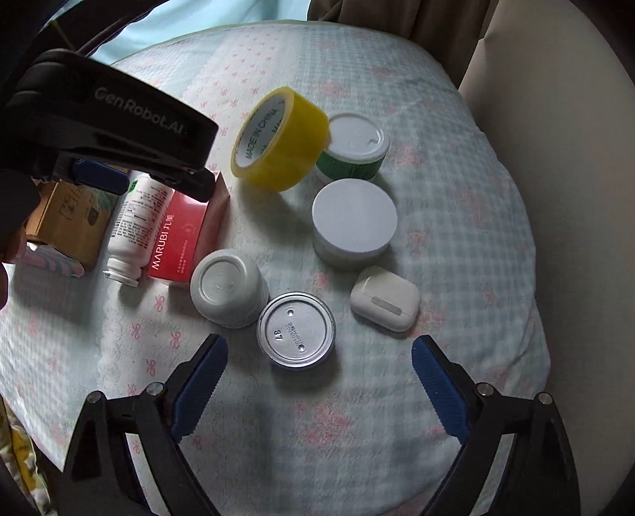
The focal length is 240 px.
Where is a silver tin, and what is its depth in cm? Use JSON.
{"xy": [296, 330], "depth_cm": 16.0}
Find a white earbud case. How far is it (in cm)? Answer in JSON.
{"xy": [385, 304], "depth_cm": 18.6}
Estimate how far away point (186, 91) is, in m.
0.270
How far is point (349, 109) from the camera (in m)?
0.268
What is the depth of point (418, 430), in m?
0.167
